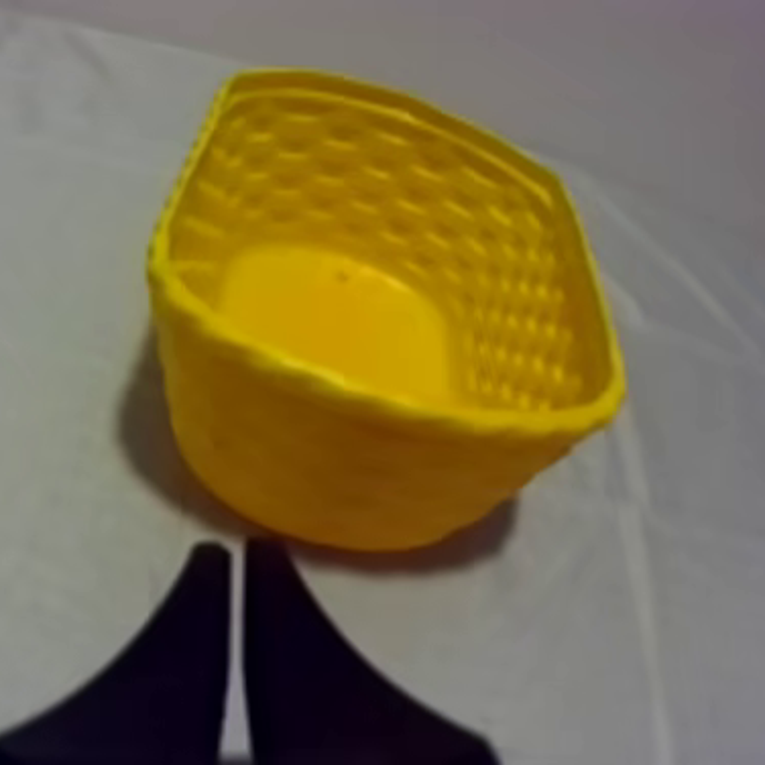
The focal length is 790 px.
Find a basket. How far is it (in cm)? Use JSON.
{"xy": [338, 458], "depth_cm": 25.1}
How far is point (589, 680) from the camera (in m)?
0.296
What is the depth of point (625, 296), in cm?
50.5
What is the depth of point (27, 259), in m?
0.387
